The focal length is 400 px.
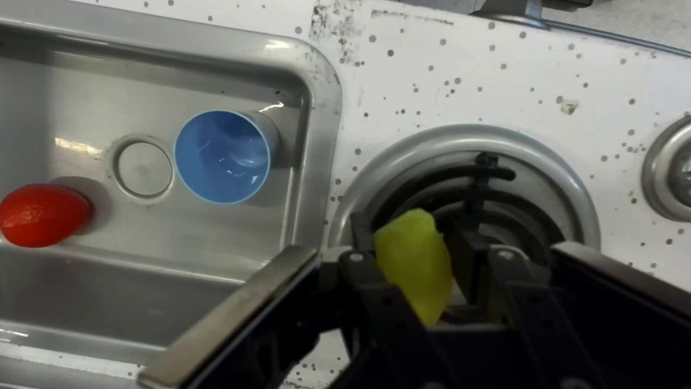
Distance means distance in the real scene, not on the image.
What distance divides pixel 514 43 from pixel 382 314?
14.6 centimetres

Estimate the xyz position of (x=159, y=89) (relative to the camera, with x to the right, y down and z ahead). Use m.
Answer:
(-0.117, -0.066, 0.249)

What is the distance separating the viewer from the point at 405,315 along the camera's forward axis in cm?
8.7

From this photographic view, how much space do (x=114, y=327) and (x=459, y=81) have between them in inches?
8.81

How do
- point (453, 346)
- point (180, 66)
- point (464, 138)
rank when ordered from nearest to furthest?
point (453, 346) < point (464, 138) < point (180, 66)

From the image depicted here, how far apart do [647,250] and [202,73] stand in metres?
0.261

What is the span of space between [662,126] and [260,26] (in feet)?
0.621

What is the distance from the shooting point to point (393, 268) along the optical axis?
146 millimetres

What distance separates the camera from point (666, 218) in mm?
191

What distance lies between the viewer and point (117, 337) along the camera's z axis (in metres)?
0.215

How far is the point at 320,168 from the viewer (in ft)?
0.631

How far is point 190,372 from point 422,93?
0.492ft

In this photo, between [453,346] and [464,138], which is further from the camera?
[464,138]

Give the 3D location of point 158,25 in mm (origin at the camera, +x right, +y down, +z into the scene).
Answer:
(-85, -78, 182)

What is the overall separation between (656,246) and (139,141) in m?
0.299

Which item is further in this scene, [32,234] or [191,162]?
[32,234]

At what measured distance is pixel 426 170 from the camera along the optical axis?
182 mm

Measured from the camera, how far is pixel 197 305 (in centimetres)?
24.2

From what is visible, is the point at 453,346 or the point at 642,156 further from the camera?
the point at 642,156

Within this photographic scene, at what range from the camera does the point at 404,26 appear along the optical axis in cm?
17.8

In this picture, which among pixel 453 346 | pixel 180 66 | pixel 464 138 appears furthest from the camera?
pixel 180 66

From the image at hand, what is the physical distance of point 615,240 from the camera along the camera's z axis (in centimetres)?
19.4

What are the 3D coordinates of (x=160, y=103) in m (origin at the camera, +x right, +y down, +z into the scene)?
(-0.117, -0.058, 0.251)
